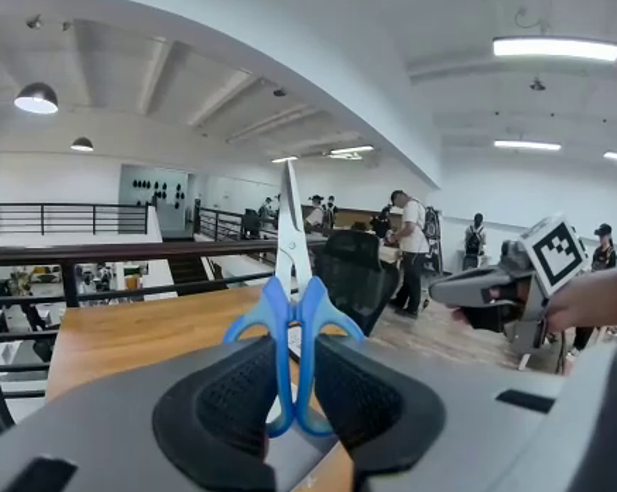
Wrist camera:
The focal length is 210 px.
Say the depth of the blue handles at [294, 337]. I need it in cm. 74.4 centimetres
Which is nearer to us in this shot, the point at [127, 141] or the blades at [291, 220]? the blades at [291, 220]
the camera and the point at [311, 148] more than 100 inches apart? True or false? true
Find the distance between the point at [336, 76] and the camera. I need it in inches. 60.5 inches
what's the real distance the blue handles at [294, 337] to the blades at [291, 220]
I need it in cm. 70.7 centimetres
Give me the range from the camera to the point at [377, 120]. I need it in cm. 213.1 centimetres
